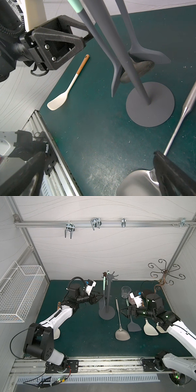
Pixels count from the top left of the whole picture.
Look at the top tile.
fingertips to the kitchen utensil rack at x=156, y=108 along approach axis (cm) = 21.4
camera-to-turner at x=195, y=91 distance (cm) = 28.2
side shift to align with the kitchen utensil rack at x=156, y=108 (cm; count right as positive) = 17.0
required lateral move for the turner at x=195, y=91 = right
